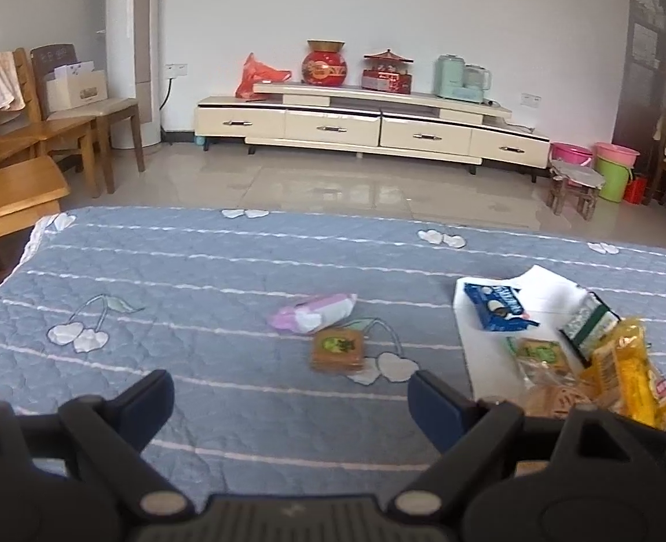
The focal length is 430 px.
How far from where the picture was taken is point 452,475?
0.066 m

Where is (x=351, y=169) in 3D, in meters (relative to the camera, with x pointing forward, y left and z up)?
(2.408, -0.110, 0.568)

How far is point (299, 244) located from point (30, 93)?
1.843 m

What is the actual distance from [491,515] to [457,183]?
96.60 inches

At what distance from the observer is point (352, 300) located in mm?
364

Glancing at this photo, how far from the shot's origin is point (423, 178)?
2.374m

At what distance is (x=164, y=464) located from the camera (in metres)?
0.242

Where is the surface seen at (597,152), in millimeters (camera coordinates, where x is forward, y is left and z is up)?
(2467, -1802, 794)

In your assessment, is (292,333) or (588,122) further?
(588,122)

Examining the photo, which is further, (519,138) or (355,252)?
(519,138)

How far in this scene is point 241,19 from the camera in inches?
88.87

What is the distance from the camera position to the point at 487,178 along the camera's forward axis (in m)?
2.476

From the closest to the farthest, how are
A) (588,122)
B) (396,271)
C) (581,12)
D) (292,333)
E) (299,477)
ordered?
(299,477) → (292,333) → (396,271) → (581,12) → (588,122)

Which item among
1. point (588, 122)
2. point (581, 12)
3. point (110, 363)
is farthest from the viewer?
point (588, 122)

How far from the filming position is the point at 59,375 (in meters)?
0.293

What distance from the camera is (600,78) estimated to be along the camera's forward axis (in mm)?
2314

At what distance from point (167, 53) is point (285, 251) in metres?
2.494

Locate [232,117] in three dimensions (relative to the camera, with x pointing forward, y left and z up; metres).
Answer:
(2.374, 0.570, 0.892)

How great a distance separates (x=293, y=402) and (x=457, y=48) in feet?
8.513

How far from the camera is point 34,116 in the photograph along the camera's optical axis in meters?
1.569

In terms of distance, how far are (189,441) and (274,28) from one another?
2567 millimetres

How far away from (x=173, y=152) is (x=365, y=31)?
4.505 feet

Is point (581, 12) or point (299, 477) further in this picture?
point (581, 12)
